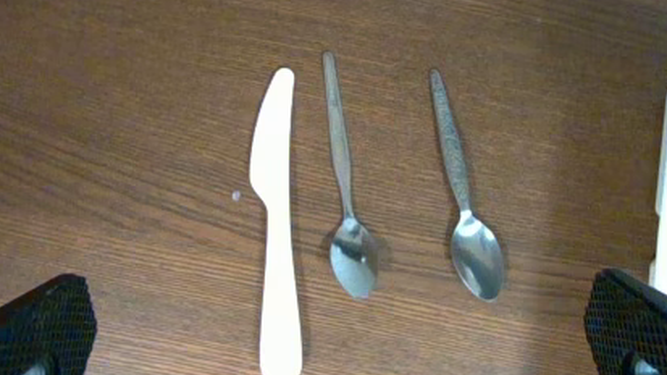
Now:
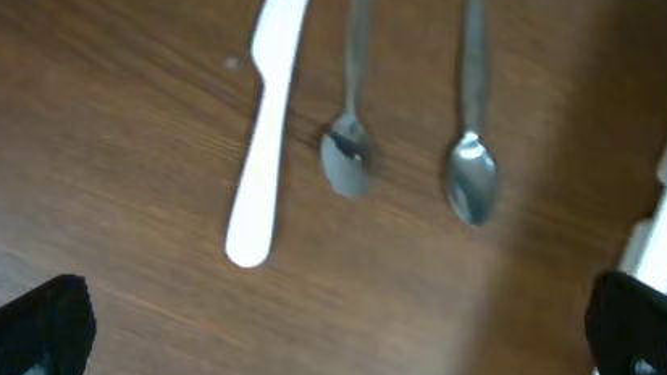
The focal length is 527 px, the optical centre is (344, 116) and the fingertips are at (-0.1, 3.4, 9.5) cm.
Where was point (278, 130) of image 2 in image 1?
[288, 247]
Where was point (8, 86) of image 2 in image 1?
[43, 259]
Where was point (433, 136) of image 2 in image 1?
[431, 221]
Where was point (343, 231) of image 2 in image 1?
[368, 330]
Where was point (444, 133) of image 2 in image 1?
[441, 216]
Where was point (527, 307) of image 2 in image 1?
[563, 367]
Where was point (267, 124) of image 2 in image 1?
[277, 243]
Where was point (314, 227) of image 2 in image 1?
[339, 331]
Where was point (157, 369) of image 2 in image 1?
out of view
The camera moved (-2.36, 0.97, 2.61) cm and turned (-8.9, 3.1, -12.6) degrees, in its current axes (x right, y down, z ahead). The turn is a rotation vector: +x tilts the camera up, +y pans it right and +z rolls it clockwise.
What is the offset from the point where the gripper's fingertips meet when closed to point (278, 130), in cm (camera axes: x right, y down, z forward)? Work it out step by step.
Match in image 1: (288, 247)
Lens distortion: small
With the camera's turn undone = (288, 247) rotated by (8.9, -3.1, 12.6) degrees = (243, 146)
Parallax in x = 243 - 278 = -35 px
Pixels from centre = 243 - 344 = -101 px
Depth = (focal length · move right - pixels from centre · move ahead) / parallax = (527 · (-2.36) - (-101) · 2.61) / (-35) = (-1243.72 - (-263.61)) / (-35) = -980.11 / (-35) = 28.0 cm
Right of the camera = (x - centre x) · depth / focal length = (278 - 344) · 28.0 / 527 = -3.5 cm
Down from the camera = (y - centre y) · depth / focal length = (130 - 116) · 28.0 / 527 = 0.7 cm
Offset = (right, down, depth) - fingertips = (-3.5, 0.7, 28.0) - (-0.1, 3.4, 9.5) = (-3.4, -2.7, 18.5) cm
Would closing now pinch that exact spot? no
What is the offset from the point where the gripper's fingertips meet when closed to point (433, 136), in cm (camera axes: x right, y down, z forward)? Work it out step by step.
Match in image 1: (431, 221)
Lens distortion: small
With the camera's turn undone = (431, 221) rotated by (8.9, -3.1, 12.6) degrees = (385, 151)
Parallax in x = 385 - 433 = -48 px
Pixels from centre = 385 - 344 = 41 px
Depth = (focal length · move right - pixels from centre · move ahead) / parallax = (527 · (-2.36) - 41 · 2.61) / (-48) = (-1243.72 - 107.01) / (-48) = -1350.73 / (-48) = 28.1 cm
Right of the camera = (x - centre x) · depth / focal length = (433 - 344) · 28.1 / 527 = 4.7 cm
Down from the camera = (y - centre y) · depth / focal length = (136 - 116) · 28.1 / 527 = 1.1 cm
Offset = (right, down, depth) - fingertips = (4.7, 1.1, 28.1) - (-0.1, 3.4, 9.5) = (4.8, -2.3, 18.6) cm
Would closing now pinch that exact spot? no
